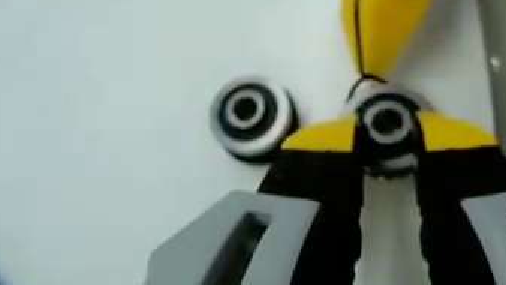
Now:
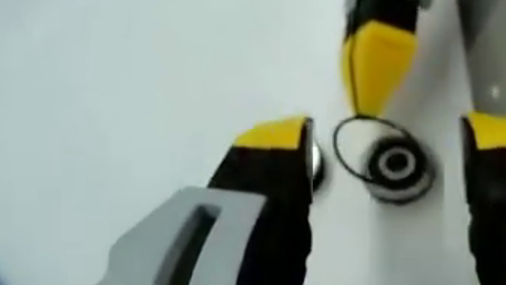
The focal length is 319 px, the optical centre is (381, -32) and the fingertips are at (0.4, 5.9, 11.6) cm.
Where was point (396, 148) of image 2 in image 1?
[385, 103]
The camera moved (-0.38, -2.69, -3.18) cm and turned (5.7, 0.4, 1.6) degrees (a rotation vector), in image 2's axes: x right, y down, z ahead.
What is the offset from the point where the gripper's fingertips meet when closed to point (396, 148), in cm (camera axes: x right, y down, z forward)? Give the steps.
Same point in image 1: (385, 103)
Lens distortion: too large to triangulate
Estimated depth ≈ 15.7 cm
Right of the camera ≈ 0.8 cm
Down from the camera ≈ 10.0 cm
From the fingertips = (right, down, depth) - fingertips = (0.8, 10.0, 15.7) - (0.4, 5.9, 11.6) = (0.4, 4.1, 4.1) cm
Between the fingers? no
